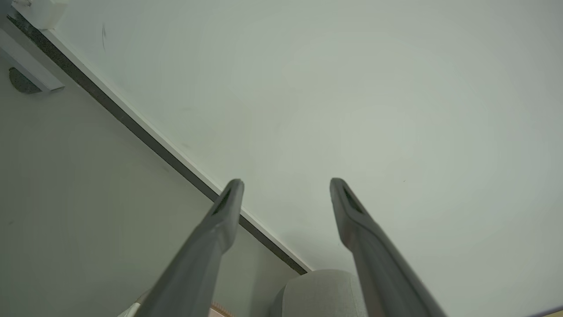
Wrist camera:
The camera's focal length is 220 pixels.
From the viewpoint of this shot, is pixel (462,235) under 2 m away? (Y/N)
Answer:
Y.
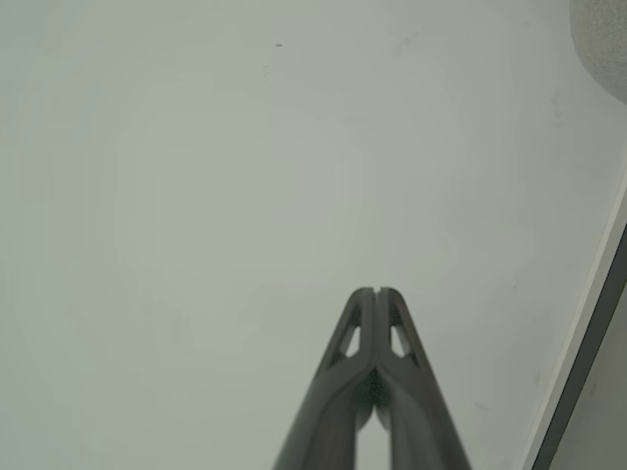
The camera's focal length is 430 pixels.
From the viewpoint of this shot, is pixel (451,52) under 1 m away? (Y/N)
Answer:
Y.
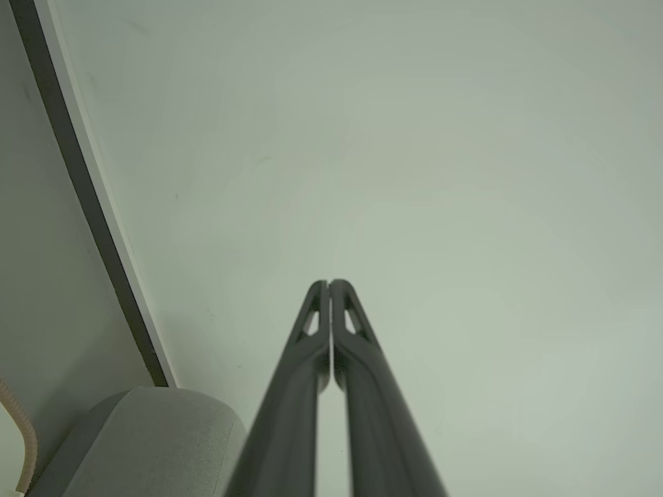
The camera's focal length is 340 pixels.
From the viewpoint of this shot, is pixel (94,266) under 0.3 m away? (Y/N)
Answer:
N.
